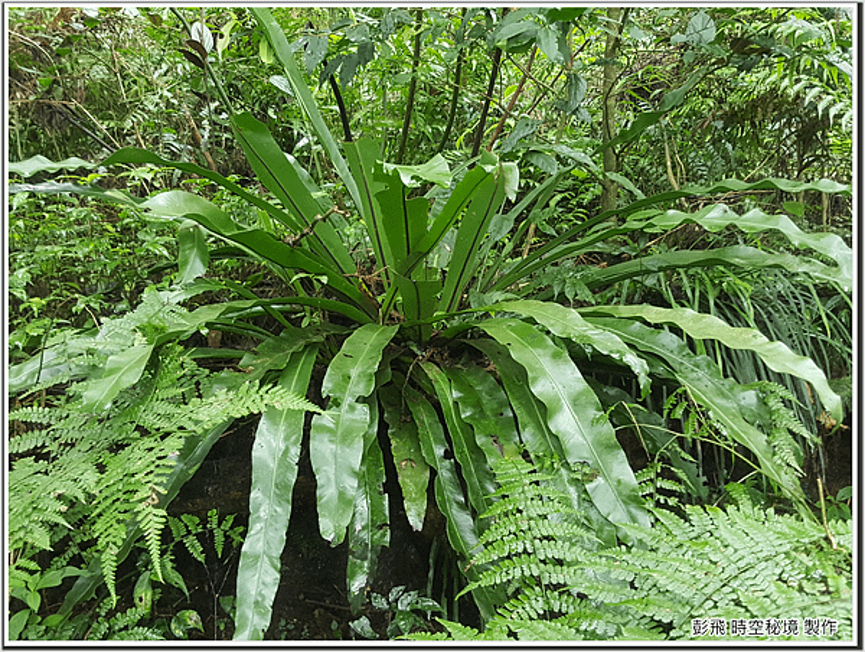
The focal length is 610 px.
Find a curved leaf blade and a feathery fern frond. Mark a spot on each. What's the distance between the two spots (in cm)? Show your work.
Curved leaf blade: pixel (271, 504), depth ≈ 90.9 cm
Feathery fern frond: pixel (118, 456), depth ≈ 89.9 cm
Offset in the image plane ≈ 23.6 cm
Depth offset = 90.9 − 89.9 = 1.0 cm
Straight-line distance = √(offset in the image plane² + depth offset²) = √(23.6² + 1.0²) = 23.6 cm
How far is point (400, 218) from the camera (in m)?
1.107
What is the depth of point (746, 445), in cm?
98.7
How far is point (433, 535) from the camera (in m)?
1.188
